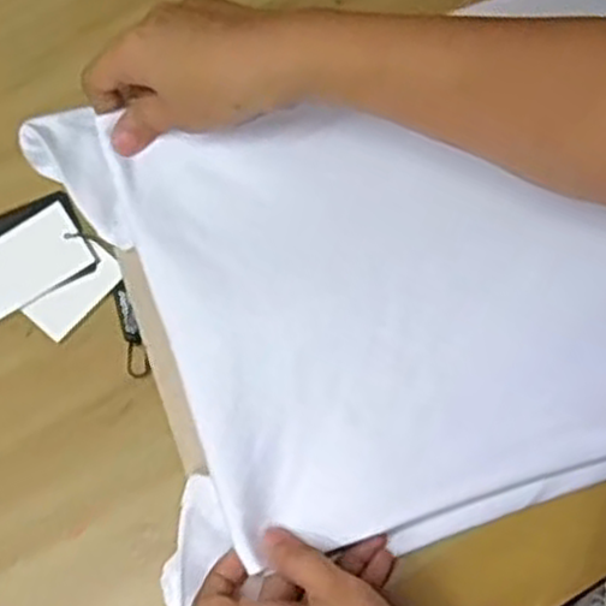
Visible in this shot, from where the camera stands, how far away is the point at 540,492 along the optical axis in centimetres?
41.0

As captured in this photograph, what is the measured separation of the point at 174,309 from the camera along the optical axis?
0.434m

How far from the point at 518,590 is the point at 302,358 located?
14.9 cm

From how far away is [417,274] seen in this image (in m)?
0.440

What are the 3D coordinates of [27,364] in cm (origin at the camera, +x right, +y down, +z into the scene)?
(-13.7, 3.2, 45.1)

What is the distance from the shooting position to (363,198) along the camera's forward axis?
0.450m

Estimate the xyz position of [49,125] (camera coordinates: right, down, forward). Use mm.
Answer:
(-128, -87, 477)

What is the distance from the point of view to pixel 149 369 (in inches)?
17.49

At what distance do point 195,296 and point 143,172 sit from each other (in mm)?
75

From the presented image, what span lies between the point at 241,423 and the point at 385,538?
85mm

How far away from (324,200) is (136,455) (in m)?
0.156

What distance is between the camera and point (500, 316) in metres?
0.432

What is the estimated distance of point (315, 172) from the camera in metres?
0.457

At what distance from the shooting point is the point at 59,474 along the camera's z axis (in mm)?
433

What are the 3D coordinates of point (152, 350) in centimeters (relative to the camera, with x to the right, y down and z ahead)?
(-7.4, 2.4, 44.4)

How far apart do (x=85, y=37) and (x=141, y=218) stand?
0.387 ft

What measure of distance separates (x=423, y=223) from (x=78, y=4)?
0.748 ft

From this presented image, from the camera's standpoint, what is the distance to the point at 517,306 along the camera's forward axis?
1.421 feet

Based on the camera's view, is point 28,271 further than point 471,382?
Yes
